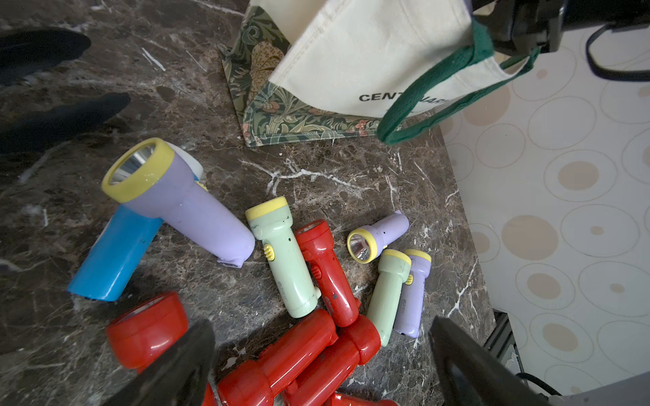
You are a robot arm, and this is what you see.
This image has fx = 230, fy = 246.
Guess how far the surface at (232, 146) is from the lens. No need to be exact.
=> Approximately 26 cm
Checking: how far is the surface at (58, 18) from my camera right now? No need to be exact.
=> Approximately 20 cm
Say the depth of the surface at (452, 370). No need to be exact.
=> Approximately 8 cm
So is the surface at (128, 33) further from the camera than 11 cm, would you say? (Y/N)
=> Y
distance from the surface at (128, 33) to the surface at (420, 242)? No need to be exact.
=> Approximately 50 cm
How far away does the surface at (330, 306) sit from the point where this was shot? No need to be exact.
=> Approximately 27 cm
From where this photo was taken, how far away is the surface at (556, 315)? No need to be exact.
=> Approximately 53 cm
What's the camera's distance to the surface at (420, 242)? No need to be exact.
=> Approximately 45 cm
